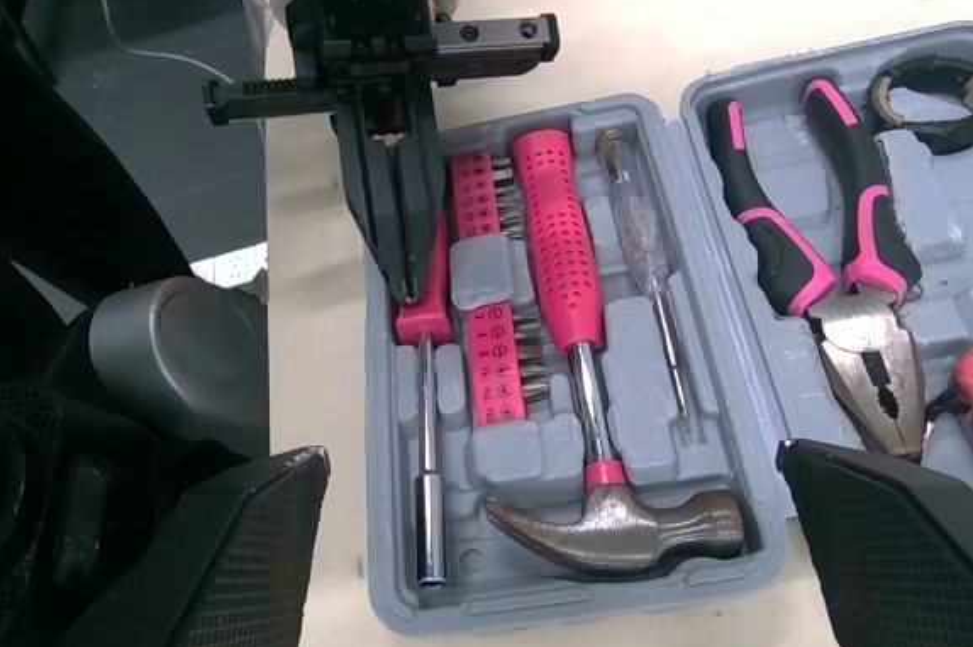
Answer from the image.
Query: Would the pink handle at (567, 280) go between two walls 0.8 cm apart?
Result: no
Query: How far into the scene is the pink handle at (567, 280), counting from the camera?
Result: 23.2 cm
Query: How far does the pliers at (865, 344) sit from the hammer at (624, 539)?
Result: 9.7 cm
